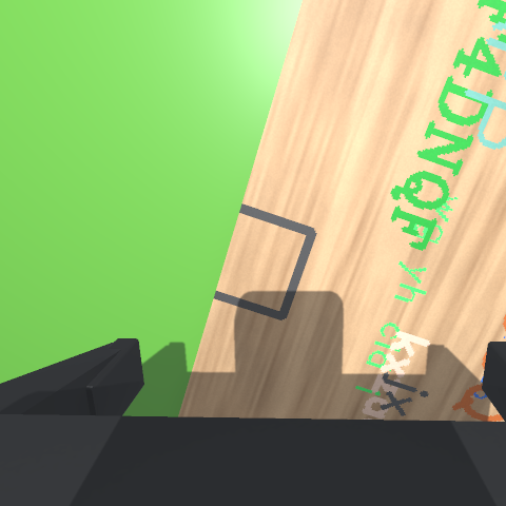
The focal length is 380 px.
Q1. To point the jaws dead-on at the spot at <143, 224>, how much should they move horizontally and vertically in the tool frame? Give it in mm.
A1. Left by 67mm and up by 28mm.

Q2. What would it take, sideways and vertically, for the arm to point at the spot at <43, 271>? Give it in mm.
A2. Left by 112mm and up by 8mm.

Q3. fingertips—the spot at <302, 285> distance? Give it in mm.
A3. 54mm.

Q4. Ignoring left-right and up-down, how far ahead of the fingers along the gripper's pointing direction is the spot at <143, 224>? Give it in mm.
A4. 55mm.

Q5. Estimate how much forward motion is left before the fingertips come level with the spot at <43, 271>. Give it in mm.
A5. 55mm.

